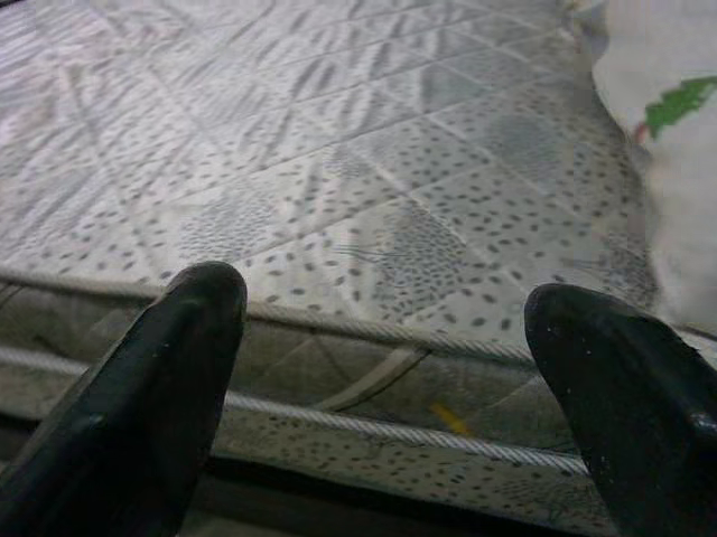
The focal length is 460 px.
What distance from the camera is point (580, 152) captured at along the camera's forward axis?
41.8 centimetres

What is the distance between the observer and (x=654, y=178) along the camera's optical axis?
0.886 feet

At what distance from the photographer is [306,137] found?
1.477 feet

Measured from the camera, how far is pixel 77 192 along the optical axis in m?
0.40

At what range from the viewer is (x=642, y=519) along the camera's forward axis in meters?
0.07

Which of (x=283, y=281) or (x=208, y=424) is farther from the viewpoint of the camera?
(x=283, y=281)

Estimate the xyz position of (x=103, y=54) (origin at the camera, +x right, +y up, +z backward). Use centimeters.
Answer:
(-36.9, 30.4, -64.4)

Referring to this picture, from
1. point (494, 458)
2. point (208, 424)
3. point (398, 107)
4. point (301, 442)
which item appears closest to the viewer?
point (208, 424)

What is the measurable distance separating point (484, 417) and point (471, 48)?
49.9 centimetres

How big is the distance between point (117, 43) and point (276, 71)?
29.1 cm

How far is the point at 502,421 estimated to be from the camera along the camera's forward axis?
282 millimetres

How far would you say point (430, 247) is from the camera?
0.33 m

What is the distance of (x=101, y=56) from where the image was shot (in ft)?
2.09

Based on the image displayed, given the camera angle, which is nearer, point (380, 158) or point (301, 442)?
point (301, 442)

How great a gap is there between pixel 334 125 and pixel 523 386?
0.32m

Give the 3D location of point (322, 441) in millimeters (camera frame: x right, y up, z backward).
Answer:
(-31, -137, -355)

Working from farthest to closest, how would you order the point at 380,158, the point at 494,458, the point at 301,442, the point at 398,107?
the point at 398,107 → the point at 380,158 → the point at 301,442 → the point at 494,458

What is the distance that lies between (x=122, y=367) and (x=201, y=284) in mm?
25

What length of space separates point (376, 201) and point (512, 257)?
117mm

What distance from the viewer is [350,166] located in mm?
411

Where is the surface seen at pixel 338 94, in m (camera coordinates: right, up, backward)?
(-0.026, 0.196, -0.513)

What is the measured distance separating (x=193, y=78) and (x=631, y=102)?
0.48 m

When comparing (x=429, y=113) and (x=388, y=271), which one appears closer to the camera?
(x=388, y=271)
